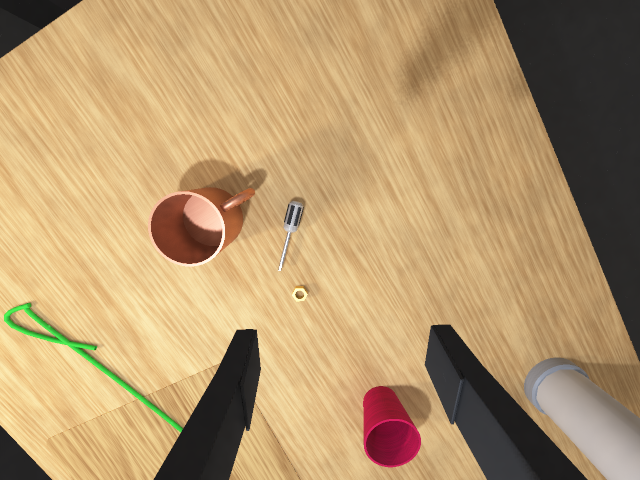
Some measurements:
| viewer distance to the cup seen at (x=388, y=435) | 0.470 m |
| closest to lens, point (x=399, y=373) or the screwdriver seen at (x=291, y=224) | the screwdriver seen at (x=291, y=224) |
| sensor-to-mug seen at (x=196, y=224) distance | 0.432 m |
| measured distance the screwdriver seen at (x=291, y=224) to the cup seen at (x=388, y=435) | 0.343 m |
| camera range to the nut seen at (x=299, y=297) | 0.457 m |
| camera-to-point (x=97, y=22) distance | 0.382 m |
